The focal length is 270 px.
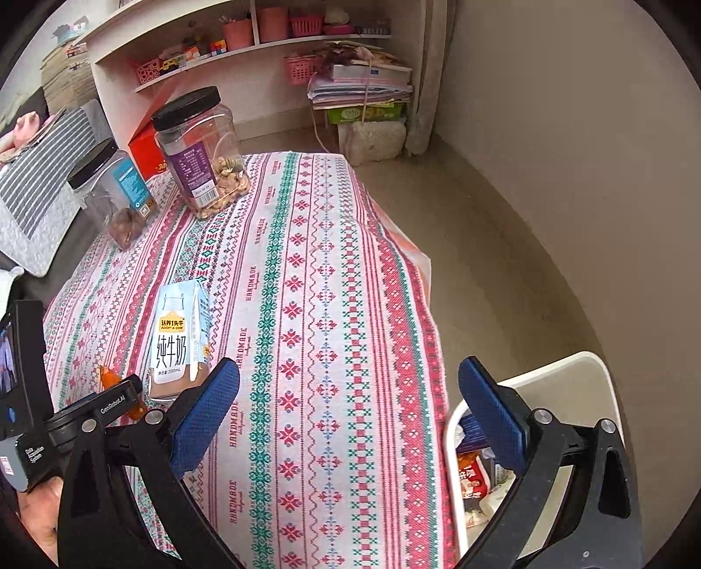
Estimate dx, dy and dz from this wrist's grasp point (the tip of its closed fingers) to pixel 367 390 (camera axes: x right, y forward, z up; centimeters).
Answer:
(1.2, 7.6, -4.7)

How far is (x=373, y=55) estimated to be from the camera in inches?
22.59

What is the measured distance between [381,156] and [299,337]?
776 mm

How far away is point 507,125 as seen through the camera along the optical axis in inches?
20.34

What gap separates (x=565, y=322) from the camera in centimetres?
47.6

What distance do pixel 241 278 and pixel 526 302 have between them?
1.955 ft

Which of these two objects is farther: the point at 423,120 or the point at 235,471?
the point at 423,120

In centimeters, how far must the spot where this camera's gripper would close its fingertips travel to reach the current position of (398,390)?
9.5

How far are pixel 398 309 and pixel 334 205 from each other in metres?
0.15

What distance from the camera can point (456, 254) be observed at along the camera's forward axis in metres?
0.62

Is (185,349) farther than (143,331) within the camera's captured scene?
No

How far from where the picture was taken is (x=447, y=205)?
0.73m

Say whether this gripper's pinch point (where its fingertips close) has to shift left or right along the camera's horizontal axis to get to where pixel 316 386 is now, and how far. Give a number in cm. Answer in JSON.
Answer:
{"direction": "left", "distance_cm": 2.9}

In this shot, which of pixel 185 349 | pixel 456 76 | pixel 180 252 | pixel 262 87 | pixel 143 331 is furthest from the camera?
pixel 262 87

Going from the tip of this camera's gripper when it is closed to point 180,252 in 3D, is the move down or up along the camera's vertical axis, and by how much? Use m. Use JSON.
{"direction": "up", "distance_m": 0.079}

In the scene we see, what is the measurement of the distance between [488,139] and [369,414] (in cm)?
75.5

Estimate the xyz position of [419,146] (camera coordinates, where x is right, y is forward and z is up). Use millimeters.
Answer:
(234, 807, 473)

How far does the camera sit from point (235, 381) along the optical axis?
10.4 centimetres

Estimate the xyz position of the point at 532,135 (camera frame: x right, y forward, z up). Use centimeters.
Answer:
(42.6, 45.0, 35.1)

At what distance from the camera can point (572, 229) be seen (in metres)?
0.42

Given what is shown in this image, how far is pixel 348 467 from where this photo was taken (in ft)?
0.56

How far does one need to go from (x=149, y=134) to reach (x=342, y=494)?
0.99m

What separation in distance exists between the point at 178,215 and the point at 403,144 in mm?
749

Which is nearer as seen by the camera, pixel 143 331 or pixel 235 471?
pixel 235 471

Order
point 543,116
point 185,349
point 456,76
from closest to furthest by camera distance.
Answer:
point 185,349 → point 543,116 → point 456,76

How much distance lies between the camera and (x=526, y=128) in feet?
1.51

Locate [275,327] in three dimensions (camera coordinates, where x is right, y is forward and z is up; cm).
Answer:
(-6.7, 23.2, -3.7)
